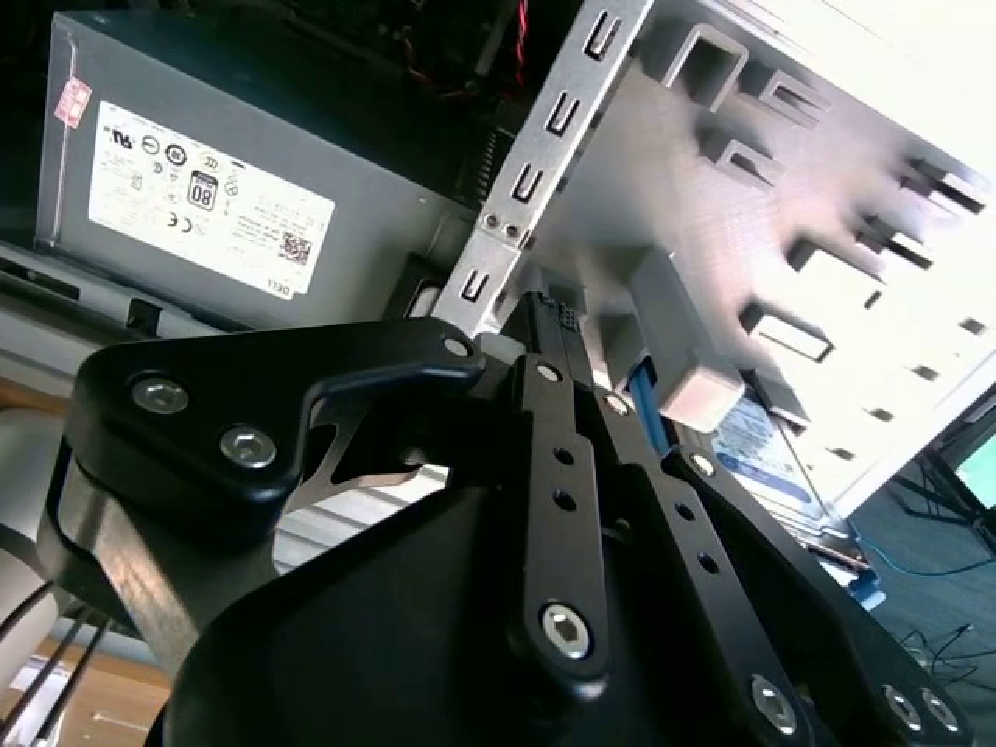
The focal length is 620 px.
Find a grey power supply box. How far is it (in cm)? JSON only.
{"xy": [237, 170], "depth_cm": 20.1}
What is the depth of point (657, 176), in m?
0.347
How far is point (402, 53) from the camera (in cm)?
30.6
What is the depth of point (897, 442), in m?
0.446
